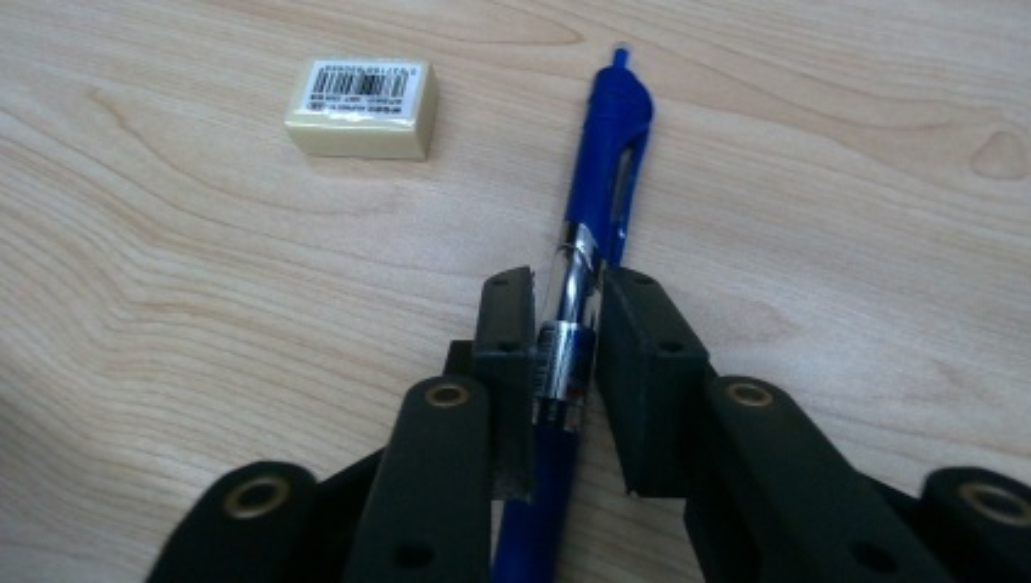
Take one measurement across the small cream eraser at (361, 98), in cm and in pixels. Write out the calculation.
Physical span ≈ 2.3 cm
Endpoints: (361, 59), (361, 156)
Span in the image = 156 - 59 = 97 px
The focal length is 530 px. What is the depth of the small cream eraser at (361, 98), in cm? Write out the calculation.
Distance = focal length · physical span / span in the image = 530 · 2.3 / 97 = 12.6 cm
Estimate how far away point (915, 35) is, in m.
0.138
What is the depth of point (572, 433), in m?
0.086
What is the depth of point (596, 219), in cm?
9.8
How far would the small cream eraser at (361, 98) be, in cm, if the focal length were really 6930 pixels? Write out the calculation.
Distance = focal length · physical span / span in the image = 6930 · 2.3 / 97 = 164.3 cm
